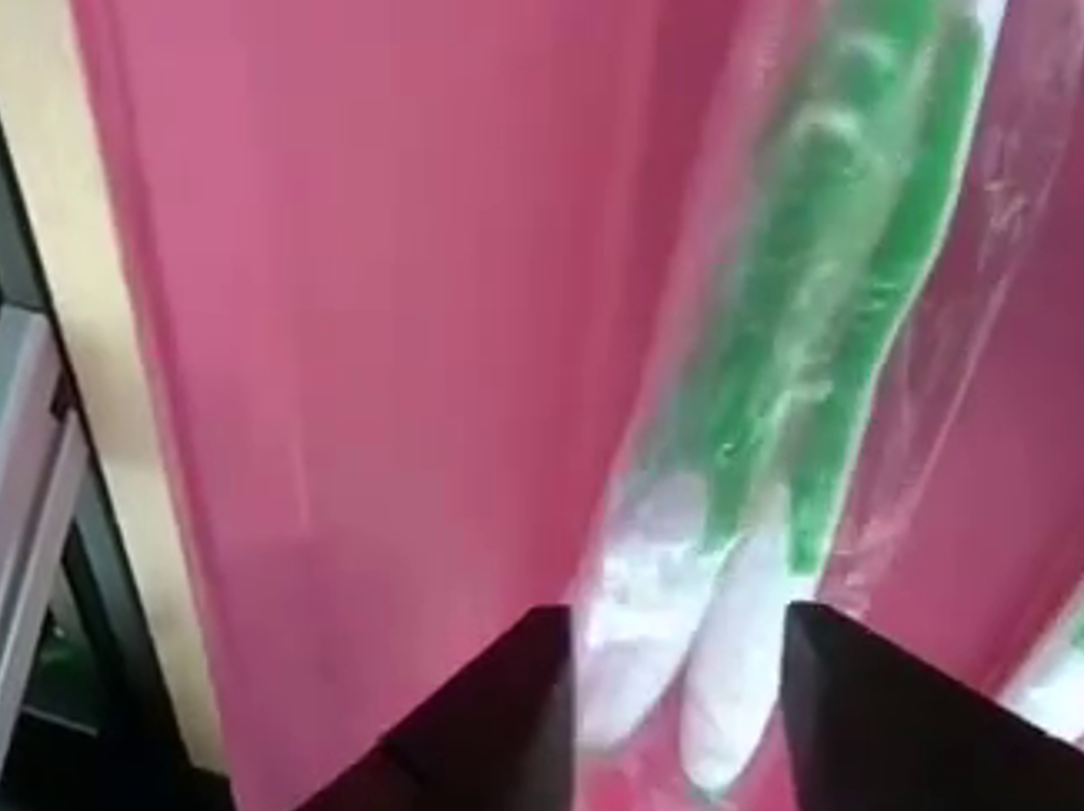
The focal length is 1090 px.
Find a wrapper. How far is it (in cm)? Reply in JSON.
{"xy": [828, 312], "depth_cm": 10.4}
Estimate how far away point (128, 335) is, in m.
0.149
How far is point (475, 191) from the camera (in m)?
0.114
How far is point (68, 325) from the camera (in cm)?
15.0
